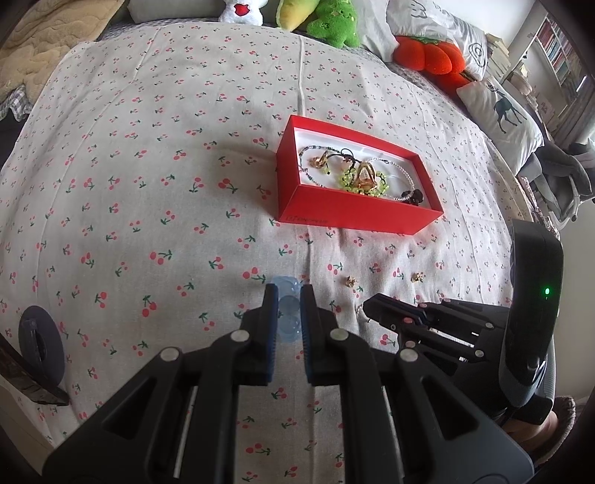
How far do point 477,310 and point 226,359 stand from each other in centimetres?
19.1

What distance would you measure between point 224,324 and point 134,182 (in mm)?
156

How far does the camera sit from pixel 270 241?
0.649 ft

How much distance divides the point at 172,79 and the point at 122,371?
1.205 feet

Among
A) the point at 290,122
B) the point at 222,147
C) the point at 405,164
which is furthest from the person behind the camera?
the point at 405,164

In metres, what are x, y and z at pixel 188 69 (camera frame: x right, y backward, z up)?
(-0.160, -0.274, 0.268)

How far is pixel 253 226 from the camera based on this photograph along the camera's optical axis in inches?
7.83

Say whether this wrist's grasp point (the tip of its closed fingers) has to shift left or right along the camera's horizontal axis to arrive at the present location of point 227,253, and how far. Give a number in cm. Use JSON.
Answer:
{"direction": "left", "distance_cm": 4.9}

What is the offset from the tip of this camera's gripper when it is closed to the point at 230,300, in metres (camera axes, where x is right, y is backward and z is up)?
(-0.044, -0.039, -0.017)

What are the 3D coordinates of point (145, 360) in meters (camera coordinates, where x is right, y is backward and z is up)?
(-0.106, -0.128, -0.094)

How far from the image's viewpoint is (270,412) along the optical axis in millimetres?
134

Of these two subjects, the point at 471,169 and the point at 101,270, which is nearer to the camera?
the point at 101,270

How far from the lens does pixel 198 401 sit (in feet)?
0.15

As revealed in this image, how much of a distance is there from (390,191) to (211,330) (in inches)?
8.76

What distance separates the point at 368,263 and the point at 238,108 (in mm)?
242

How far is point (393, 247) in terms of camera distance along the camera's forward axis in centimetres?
23.4

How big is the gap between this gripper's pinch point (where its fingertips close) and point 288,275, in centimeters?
6.0

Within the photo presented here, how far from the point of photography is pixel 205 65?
28.4cm

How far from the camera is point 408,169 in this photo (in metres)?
0.25

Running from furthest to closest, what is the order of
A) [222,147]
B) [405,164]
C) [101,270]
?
[405,164] > [222,147] > [101,270]

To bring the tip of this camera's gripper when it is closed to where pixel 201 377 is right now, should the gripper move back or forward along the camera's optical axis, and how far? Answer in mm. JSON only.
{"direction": "back", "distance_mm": 75}

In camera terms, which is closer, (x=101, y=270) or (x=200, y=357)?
(x=200, y=357)

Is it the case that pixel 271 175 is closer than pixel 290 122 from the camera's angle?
No

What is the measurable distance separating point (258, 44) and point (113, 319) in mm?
463

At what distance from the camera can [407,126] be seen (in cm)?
37.9

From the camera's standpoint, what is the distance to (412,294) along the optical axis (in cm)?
22.1

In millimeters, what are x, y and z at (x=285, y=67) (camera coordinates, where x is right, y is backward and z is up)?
(-5, -323, 290)
